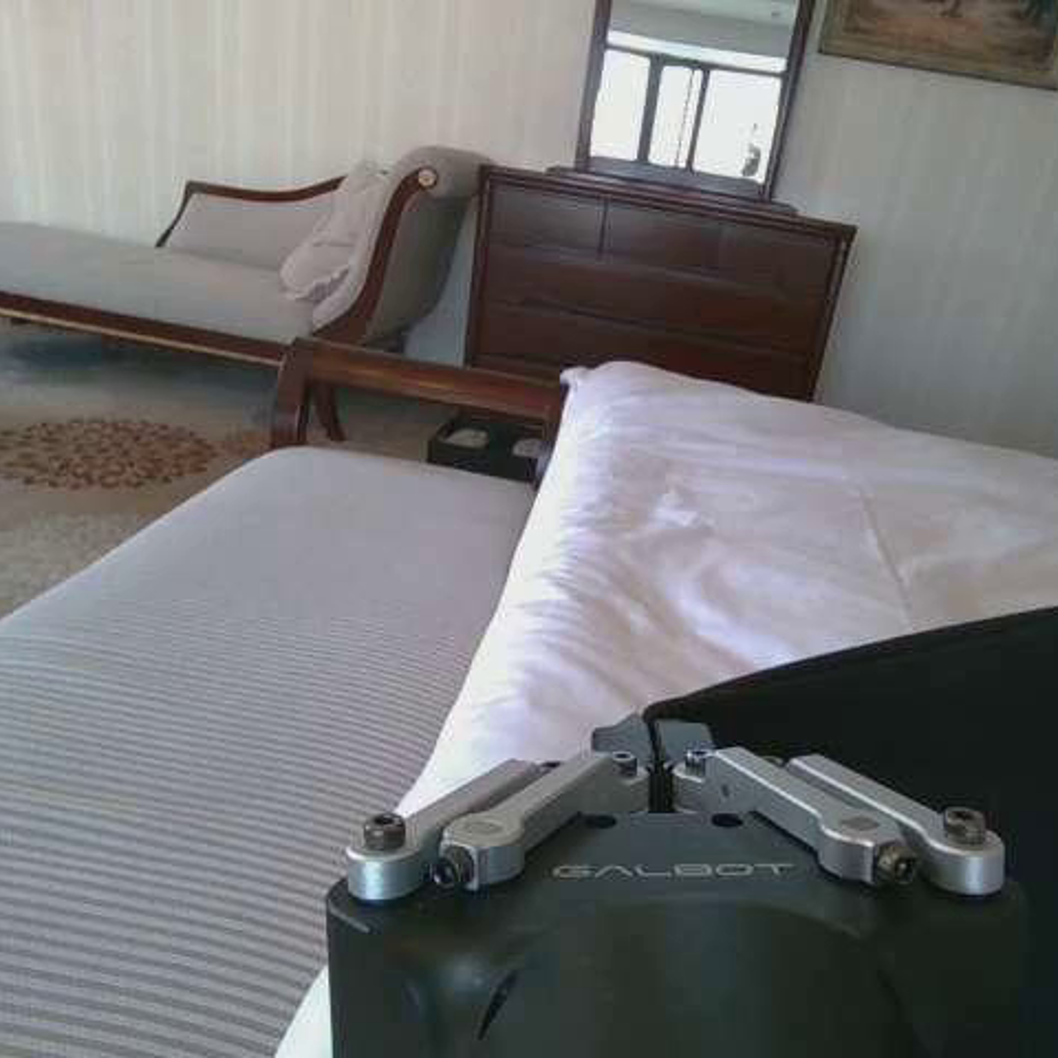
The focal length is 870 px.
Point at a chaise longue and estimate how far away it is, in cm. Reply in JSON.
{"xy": [201, 292], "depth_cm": 267.6}
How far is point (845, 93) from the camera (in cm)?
293.8
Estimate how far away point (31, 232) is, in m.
3.099
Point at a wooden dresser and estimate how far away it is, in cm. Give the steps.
Position in the image: (598, 270)
Opposite edges: (476, 265), (833, 307)
Size in the image = sqrt((833 - 476)^2 + (307 - 265)^2) = 359 px
Real size ≈ 114.9 cm
Distance from the camera = focal length * real size / size in the image = 870 * 114.9 / 359 = 278.4 cm
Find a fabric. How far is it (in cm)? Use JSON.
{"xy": [137, 776], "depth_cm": 66.6}
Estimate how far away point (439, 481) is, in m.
1.341
